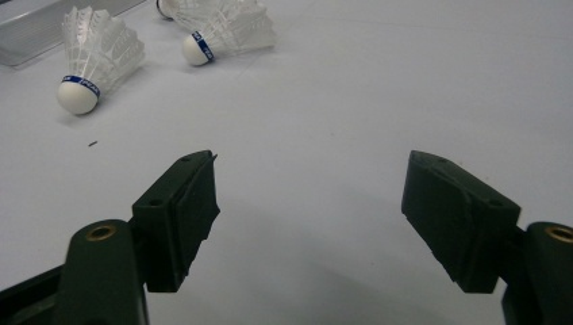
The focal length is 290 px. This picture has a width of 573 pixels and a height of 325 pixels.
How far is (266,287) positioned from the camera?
0.125m

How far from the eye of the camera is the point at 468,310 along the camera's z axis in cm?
11.2

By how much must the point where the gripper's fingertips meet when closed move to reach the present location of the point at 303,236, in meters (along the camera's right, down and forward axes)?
(-0.001, 0.029, 0.028)

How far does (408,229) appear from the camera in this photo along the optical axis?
13.7cm

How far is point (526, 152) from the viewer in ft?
0.537

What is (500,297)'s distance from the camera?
0.112m

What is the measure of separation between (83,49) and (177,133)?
106 mm

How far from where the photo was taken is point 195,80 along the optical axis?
0.815 ft

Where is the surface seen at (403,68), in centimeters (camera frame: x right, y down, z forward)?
(9.3, -7.5, 23.3)

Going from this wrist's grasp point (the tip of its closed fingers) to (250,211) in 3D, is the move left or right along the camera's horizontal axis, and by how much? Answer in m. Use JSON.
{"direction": "left", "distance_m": 0.027}

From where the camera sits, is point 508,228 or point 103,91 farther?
point 103,91

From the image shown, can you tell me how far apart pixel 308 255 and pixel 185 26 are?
0.301 m

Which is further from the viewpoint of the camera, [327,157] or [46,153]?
[46,153]

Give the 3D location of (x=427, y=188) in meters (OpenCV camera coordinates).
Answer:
(0.041, 0.008, 0.085)

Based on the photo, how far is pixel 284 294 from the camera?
0.122m

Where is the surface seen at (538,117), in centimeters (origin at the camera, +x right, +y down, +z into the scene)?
(15.8, -2.8, 18.3)

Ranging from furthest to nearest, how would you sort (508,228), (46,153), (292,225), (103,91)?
(103,91) > (46,153) > (292,225) > (508,228)

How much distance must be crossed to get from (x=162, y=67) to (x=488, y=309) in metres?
0.288

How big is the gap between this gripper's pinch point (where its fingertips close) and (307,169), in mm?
56

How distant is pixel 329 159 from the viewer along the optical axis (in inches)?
6.80

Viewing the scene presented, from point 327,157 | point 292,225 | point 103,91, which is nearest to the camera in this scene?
point 292,225

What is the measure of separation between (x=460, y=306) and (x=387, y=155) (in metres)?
0.084

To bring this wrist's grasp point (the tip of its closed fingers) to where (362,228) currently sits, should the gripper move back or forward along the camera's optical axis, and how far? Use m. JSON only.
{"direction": "forward", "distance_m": 0.027}

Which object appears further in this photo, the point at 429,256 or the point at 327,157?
the point at 327,157

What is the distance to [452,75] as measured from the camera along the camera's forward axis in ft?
0.727

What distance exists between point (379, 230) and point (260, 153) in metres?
0.082

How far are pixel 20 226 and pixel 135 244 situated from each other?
143 millimetres
